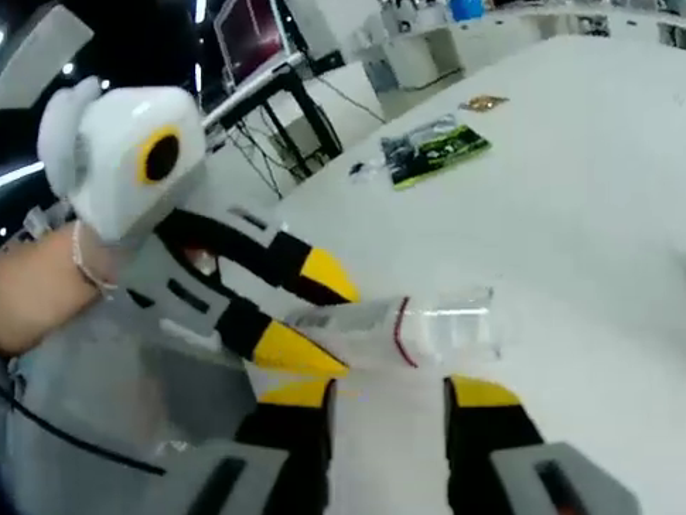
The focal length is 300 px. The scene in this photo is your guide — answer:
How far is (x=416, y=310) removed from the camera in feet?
0.397

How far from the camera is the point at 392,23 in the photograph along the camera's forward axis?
2839 millimetres

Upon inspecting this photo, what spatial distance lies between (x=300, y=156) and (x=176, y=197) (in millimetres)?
1592

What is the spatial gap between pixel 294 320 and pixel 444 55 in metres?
3.798

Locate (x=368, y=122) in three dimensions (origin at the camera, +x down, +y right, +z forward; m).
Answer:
(-0.941, 0.157, 1.906)

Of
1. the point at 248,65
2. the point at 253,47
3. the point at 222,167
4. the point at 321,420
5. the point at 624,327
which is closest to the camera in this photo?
the point at 321,420

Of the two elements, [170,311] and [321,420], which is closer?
[321,420]

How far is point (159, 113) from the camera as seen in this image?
9.7cm

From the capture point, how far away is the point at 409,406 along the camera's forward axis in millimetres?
148

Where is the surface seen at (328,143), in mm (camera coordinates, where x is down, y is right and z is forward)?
(-300, -43, 744)

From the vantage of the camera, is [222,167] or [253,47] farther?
[222,167]

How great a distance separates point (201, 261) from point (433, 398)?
0.547 ft

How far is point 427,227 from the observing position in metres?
0.243

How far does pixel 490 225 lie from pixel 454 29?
2.888 metres

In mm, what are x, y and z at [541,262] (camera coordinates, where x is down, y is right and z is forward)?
(4, 129, 162)

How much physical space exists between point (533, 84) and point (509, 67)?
6.51 inches

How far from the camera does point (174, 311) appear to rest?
0.409 feet

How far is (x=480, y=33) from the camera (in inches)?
72.16

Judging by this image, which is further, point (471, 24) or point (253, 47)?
point (471, 24)

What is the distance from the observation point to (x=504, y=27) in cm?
161.4

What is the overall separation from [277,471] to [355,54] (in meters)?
4.573

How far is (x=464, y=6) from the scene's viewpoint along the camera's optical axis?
1836 mm

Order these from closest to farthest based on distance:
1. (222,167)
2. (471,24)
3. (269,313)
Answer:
(269,313) → (222,167) → (471,24)
